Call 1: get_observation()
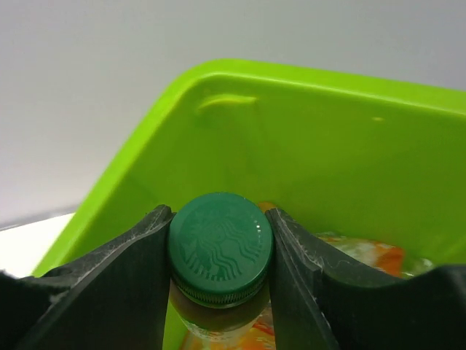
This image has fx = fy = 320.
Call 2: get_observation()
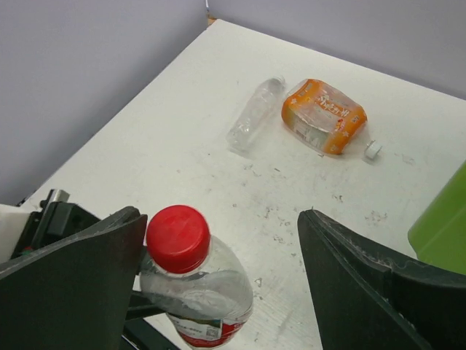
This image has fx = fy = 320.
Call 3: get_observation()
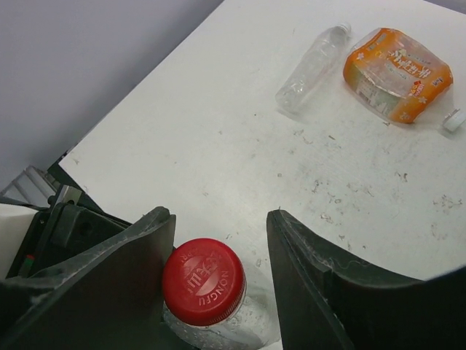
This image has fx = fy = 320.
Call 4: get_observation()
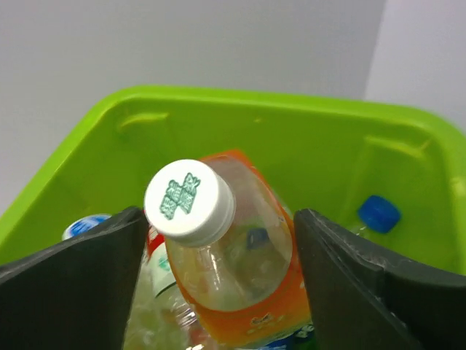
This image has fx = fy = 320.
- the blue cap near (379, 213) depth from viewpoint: 25.9 cm
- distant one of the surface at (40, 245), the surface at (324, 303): the surface at (40, 245)
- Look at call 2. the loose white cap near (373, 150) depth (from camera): 57.8 cm
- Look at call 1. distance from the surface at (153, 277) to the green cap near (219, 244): 2.4 cm
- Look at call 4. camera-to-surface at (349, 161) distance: 27.1 cm
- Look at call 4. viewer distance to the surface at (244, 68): 49.6 cm
